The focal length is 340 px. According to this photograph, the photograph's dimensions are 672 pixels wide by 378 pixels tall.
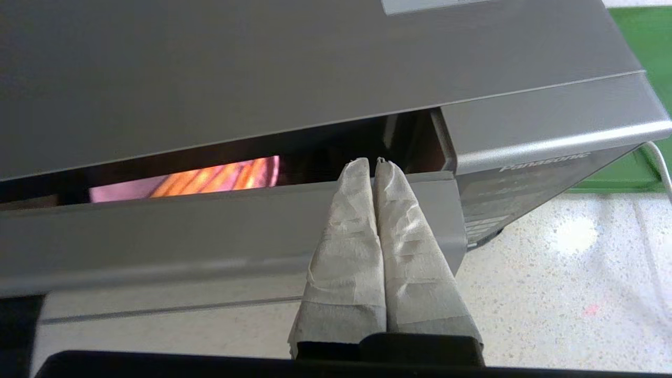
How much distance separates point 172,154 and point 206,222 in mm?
39

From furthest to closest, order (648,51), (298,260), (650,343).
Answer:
(648,51) > (650,343) > (298,260)

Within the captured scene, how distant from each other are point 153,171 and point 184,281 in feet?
0.196

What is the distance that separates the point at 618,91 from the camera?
149mm

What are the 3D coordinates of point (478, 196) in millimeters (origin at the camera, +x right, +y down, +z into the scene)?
(81, 4, 194)

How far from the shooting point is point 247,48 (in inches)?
6.68

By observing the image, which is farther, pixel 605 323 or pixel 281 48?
pixel 605 323

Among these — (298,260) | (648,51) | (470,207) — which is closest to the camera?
(298,260)

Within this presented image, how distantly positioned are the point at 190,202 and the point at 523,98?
5.95 inches

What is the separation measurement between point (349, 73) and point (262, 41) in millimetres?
49

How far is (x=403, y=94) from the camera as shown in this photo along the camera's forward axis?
6.02 inches

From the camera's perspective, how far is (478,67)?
0.155 metres

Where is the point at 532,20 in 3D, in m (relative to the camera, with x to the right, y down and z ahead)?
(0.095, -0.082, 0.163)

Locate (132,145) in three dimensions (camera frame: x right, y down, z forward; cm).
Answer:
(-9.4, -2.0, 15.3)

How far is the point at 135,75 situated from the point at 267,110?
73 mm

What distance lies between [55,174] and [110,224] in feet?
0.144

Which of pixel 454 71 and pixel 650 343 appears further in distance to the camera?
pixel 650 343

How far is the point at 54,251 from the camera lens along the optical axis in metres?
0.136

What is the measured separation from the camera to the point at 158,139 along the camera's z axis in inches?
6.03

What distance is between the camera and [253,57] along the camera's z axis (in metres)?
0.167

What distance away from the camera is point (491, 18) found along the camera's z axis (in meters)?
0.165

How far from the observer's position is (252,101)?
15.8 centimetres

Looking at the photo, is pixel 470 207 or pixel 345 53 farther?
pixel 470 207
